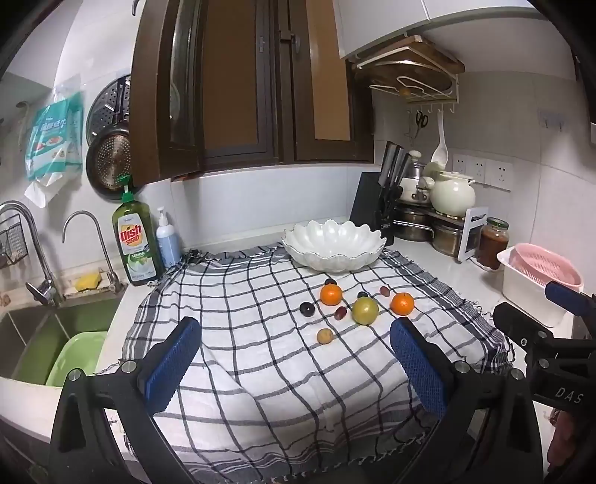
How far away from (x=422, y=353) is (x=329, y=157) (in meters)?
0.832

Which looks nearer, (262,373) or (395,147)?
(262,373)

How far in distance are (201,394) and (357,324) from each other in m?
0.284

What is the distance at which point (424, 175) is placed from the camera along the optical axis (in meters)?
0.650

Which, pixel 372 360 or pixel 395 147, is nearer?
pixel 372 360

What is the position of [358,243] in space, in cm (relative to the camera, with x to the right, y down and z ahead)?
(19.3, -3.0, 68.1)

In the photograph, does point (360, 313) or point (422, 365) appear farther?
point (360, 313)

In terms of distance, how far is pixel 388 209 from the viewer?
2.187 feet

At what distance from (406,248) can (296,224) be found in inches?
14.71

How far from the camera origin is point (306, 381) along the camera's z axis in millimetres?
283

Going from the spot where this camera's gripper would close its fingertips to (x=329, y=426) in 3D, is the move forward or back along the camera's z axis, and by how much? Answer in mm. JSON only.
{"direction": "forward", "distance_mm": 94}

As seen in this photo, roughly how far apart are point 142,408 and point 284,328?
0.358 meters

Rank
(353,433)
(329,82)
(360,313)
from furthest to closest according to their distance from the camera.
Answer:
(329,82) → (360,313) → (353,433)

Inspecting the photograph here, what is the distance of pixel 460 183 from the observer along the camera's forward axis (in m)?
0.520

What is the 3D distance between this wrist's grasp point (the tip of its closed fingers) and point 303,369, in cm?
21.9

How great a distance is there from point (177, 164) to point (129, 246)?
0.257m

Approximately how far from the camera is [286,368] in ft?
1.007

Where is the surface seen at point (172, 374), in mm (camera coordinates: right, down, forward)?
(-49, 48, 72)

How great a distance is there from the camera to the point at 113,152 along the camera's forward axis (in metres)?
0.415

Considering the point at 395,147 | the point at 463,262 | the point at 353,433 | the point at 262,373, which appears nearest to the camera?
the point at 353,433

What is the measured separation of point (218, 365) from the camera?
294 mm

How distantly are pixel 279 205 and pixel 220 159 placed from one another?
276mm

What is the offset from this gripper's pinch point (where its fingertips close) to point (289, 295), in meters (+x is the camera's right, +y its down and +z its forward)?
(-0.011, 0.056, 0.354)

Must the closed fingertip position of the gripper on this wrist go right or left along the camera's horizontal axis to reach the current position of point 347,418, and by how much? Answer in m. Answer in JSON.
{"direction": "right", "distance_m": 0.067}

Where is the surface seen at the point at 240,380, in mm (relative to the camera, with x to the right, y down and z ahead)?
(-79, 182, 285)

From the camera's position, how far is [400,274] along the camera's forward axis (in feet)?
1.776

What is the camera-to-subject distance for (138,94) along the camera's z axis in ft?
0.829
